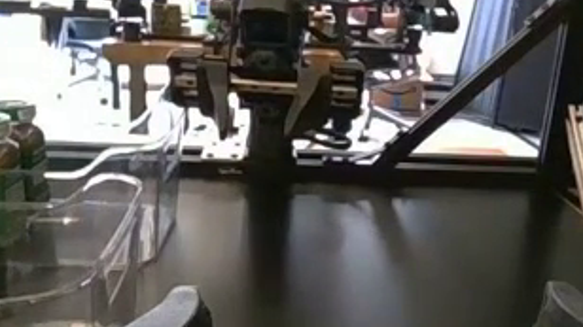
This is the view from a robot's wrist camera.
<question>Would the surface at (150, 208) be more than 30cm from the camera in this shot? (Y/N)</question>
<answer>Y</answer>
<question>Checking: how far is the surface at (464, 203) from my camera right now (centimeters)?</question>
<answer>Depth: 55.1cm.</answer>
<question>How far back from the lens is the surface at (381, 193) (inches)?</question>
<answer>22.2in, roughly.</answer>
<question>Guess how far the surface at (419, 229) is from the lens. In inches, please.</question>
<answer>Roughly 19.6in from the viewpoint.</answer>
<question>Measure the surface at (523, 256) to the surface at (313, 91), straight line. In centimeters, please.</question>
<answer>It's about 23.4cm.</answer>
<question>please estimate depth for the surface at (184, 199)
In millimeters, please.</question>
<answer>Roughly 535mm from the viewpoint.</answer>
